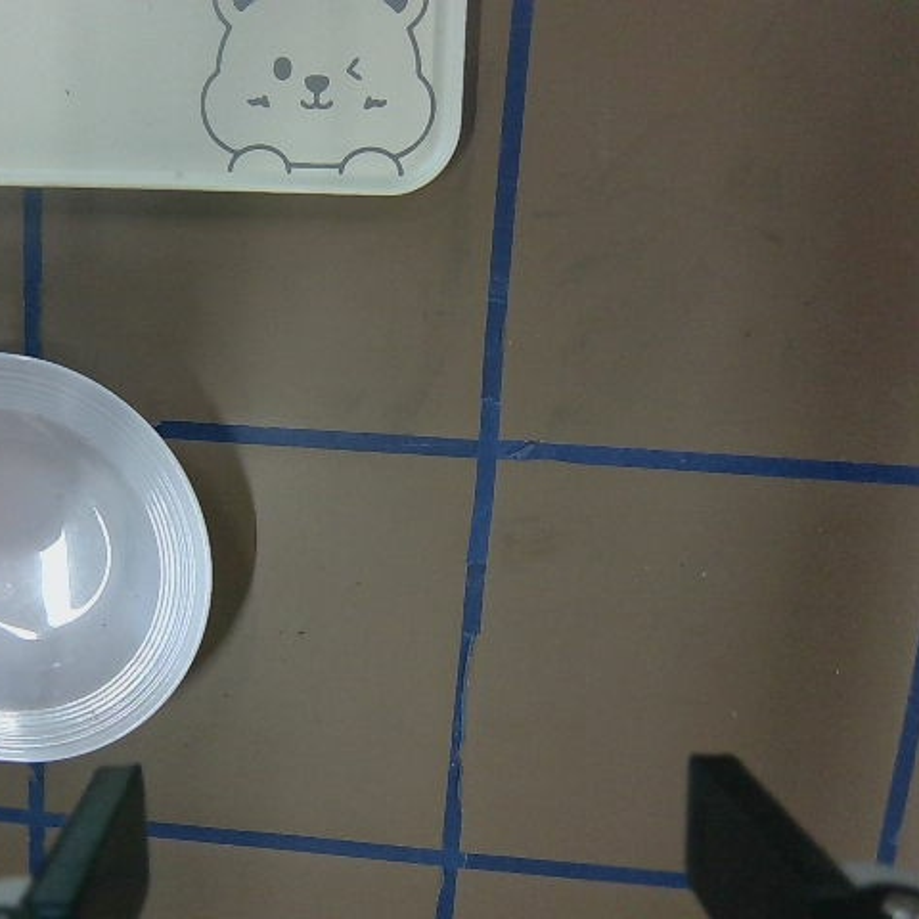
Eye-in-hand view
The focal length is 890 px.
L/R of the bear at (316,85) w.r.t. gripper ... left
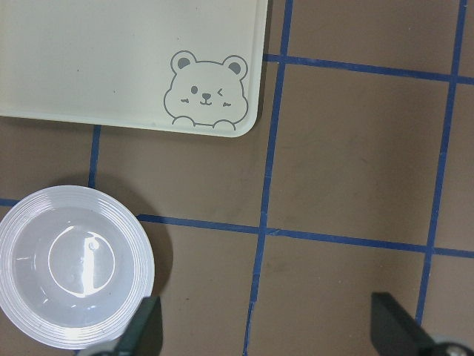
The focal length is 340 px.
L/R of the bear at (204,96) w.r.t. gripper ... left
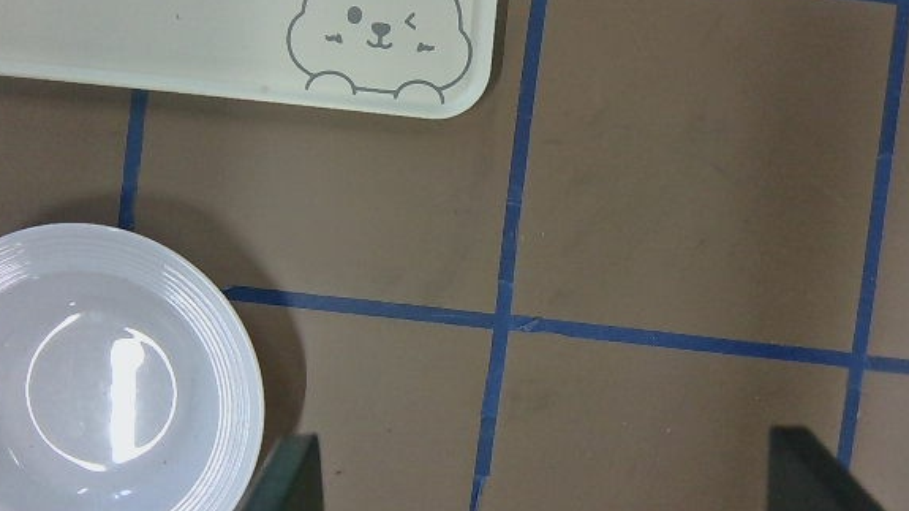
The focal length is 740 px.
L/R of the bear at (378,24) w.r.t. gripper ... left
